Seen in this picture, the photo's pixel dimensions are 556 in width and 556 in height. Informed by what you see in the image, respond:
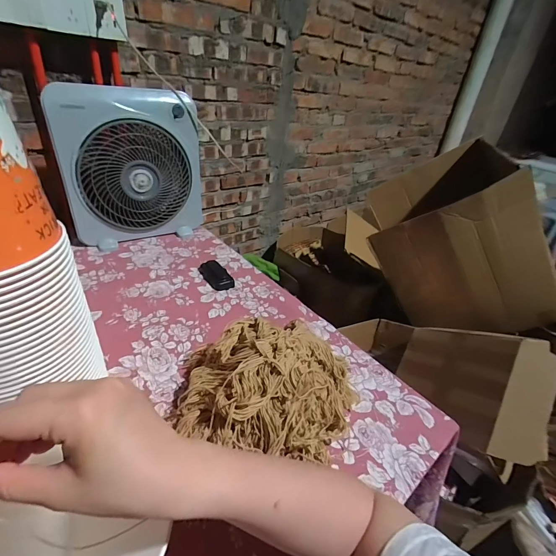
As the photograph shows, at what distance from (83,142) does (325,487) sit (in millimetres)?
797

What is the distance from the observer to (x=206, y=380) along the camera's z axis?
1.478 feet

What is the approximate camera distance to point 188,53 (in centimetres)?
96.4

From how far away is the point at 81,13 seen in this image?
27.71 inches

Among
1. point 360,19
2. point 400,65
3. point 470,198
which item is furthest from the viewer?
point 400,65

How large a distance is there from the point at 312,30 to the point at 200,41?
20.20 inches

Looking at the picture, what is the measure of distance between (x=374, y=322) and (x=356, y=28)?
4.233ft

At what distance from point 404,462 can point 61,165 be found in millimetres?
864

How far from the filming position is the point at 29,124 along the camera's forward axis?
784 mm

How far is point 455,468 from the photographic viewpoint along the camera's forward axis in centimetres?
80.5

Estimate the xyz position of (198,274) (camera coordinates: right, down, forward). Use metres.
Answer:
(-0.194, -0.008, 0.762)

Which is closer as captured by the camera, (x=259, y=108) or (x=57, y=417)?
(x=57, y=417)

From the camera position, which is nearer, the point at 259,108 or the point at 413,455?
the point at 413,455

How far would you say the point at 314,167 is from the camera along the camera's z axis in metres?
1.552

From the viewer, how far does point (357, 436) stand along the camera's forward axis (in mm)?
467

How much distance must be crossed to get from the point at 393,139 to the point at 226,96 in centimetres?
123.8

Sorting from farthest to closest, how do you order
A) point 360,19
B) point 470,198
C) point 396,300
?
point 360,19 > point 396,300 > point 470,198

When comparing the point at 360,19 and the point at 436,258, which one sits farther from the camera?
the point at 360,19

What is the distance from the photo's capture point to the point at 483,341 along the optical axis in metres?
0.760

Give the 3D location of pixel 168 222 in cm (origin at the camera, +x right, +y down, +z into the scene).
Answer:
(-31.0, -15.9, 89.1)

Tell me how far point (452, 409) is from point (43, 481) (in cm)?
80.0

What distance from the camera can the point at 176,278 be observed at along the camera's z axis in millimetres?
741

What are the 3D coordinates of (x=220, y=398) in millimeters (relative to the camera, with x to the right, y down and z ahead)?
(-73, 153, 398)
